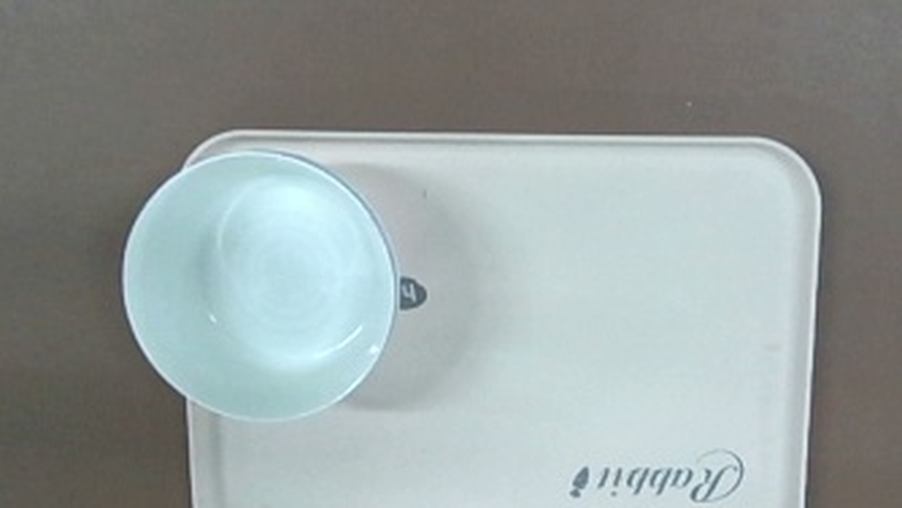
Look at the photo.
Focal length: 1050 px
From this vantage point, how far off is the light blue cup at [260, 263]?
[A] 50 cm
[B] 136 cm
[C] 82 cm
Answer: A
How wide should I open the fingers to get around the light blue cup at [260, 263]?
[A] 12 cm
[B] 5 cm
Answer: A
